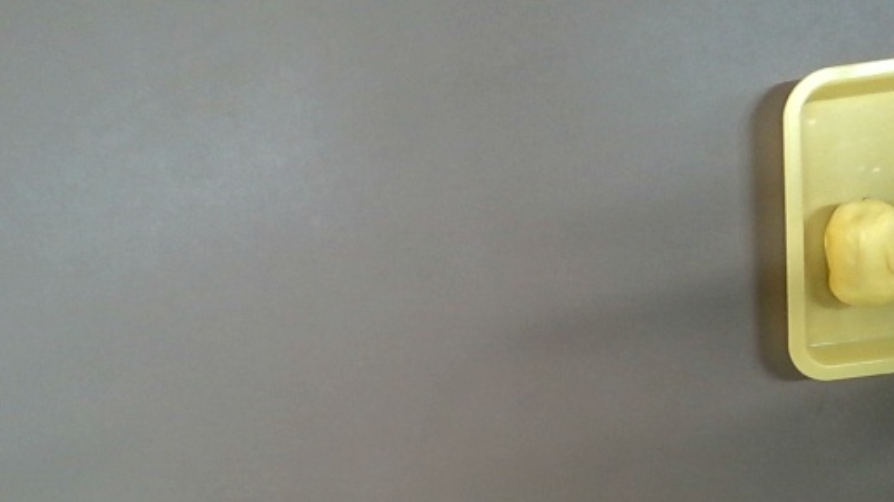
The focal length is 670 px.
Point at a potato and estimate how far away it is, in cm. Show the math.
Position in the image: (868, 253)
Endpoints: (865, 199), (874, 306)
Span in the image = √((874 - 865)² + (306 - 199)²) = 107 px
Actual span ≈ 9.0 cm
Distance from the camera = focal length × actual span / span in the image = 670 × 9.0 / 107 = 56.4 cm
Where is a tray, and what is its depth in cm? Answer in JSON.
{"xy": [882, 355], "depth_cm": 59.3}
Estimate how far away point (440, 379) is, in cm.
61.6
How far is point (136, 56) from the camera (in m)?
0.57
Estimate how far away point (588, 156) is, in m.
0.57
